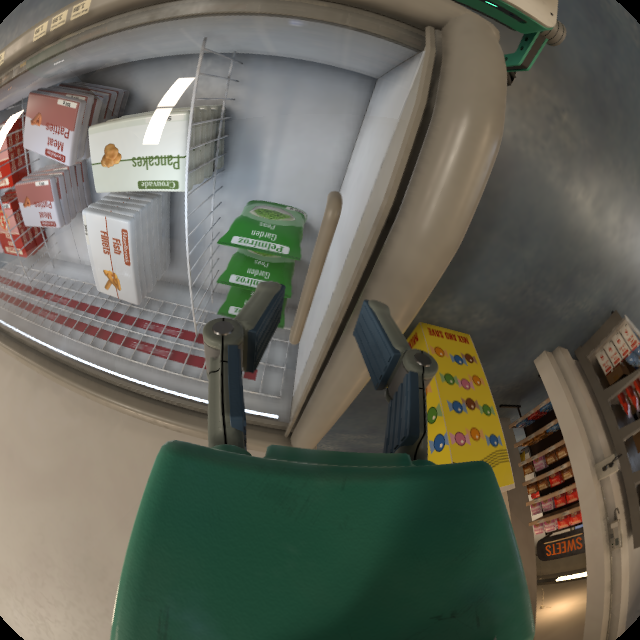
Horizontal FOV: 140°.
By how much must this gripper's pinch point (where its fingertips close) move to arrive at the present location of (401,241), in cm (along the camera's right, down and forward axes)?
(6.6, -6.4, 7.3)

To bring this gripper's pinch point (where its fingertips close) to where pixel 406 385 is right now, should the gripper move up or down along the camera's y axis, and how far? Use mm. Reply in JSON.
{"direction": "down", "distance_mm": 23}

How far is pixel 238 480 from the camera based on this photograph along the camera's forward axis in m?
0.036

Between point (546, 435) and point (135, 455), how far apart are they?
106.15 inches

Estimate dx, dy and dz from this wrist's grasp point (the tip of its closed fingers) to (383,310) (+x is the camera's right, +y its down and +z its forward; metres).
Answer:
(0.030, -0.005, -0.003)

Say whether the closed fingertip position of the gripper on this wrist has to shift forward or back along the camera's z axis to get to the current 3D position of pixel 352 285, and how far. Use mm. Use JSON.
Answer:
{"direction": "forward", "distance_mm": 130}

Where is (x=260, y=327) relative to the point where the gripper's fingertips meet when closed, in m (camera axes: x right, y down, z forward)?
(-0.023, 0.002, -0.030)

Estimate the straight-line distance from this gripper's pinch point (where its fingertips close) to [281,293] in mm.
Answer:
23

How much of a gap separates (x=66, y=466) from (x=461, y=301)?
5.559 ft

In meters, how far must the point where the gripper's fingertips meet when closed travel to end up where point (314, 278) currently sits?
0.101

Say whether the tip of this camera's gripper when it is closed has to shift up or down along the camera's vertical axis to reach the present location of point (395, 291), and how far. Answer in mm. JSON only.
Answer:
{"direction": "up", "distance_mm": 26}

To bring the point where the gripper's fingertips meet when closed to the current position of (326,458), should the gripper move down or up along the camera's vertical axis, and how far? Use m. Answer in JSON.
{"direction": "down", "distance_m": 0.027}

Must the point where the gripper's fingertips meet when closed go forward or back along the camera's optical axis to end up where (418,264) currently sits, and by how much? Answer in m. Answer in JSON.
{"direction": "forward", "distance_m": 0.074}

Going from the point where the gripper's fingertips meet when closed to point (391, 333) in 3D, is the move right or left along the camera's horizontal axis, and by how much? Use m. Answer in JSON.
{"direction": "right", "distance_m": 0.030}

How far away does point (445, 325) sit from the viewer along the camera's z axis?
1.306 meters

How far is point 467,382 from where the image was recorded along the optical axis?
42.64 inches

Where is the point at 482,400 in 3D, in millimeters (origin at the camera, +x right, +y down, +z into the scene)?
(760, 376, 1027)

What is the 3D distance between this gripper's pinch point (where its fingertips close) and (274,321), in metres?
0.023

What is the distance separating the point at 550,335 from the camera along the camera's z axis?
4.350 ft

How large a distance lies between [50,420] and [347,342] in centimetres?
92.5
